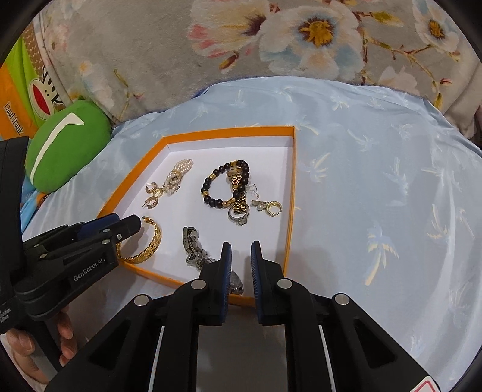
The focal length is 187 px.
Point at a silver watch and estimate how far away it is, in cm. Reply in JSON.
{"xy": [194, 252], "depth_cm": 15.3}
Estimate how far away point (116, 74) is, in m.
0.323
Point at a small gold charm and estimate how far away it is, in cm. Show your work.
Position in the image: (271, 207)
Opposite edges: (256, 208), (282, 209)
Size in pixels = sqrt((282 - 256)^2 + (209 - 208)^2) = 26 px
Physical size: about 2.5 cm
Depth = focal length * physical size / size in pixels = 187 * 2.5 / 26 = 18.0 cm
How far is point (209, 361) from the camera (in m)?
0.091
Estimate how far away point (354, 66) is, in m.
0.263
